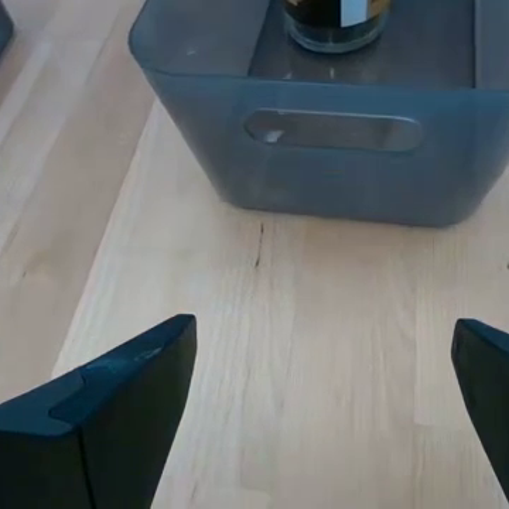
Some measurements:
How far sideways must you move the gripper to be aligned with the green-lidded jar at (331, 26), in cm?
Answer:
right by 1.5 centimetres
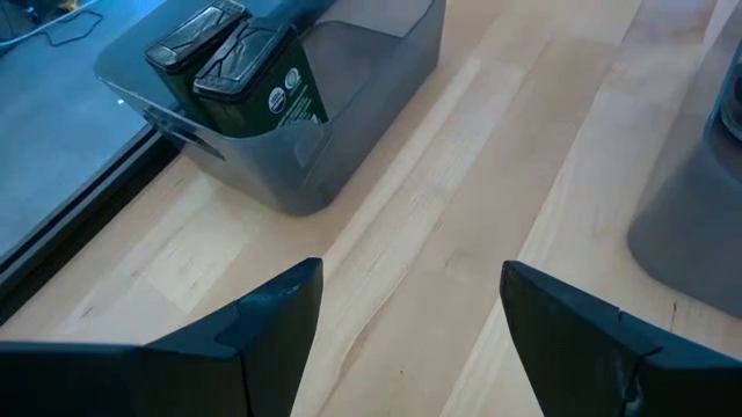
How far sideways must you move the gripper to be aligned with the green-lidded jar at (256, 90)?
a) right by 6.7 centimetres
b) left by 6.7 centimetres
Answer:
b) left by 6.7 centimetres
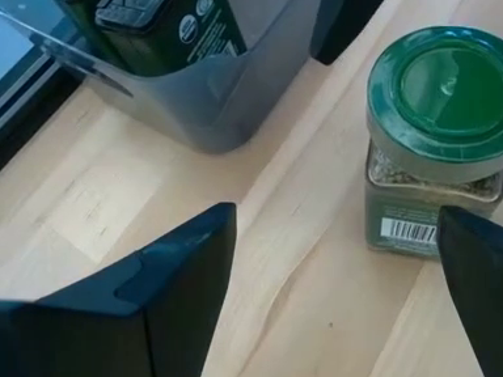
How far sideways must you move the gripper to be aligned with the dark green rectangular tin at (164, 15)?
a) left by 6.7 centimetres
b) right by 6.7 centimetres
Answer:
a) left by 6.7 centimetres
